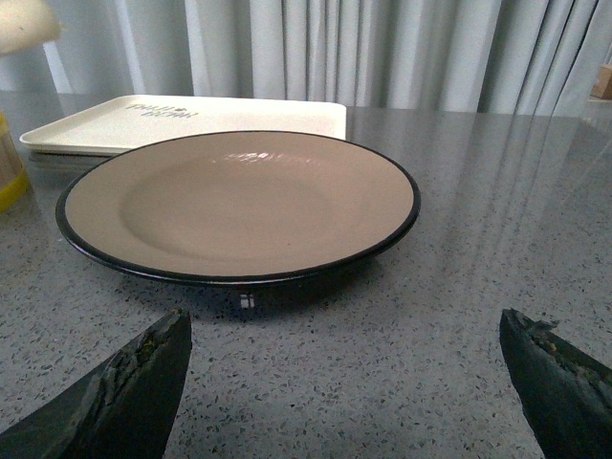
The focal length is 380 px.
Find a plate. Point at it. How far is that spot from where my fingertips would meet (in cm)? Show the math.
Where the fingertips would meet: at (336, 319), depth ≈ 10.0 cm
Plate: at (250, 207), depth ≈ 28.0 cm
Forward = object depth − fingertip depth = 28.0 − 10.0 = 18.0 cm
Right of the fingertips ≈ -4.9 cm
Down from the fingertips ≈ -4.2 cm
Total distance = √(forward² + right² + down²) = √(18.0² + (-4.9)² + (-4.2)²) = 19.1 cm
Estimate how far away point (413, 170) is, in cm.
41.2
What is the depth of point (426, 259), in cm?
26.3
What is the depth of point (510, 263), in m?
0.26
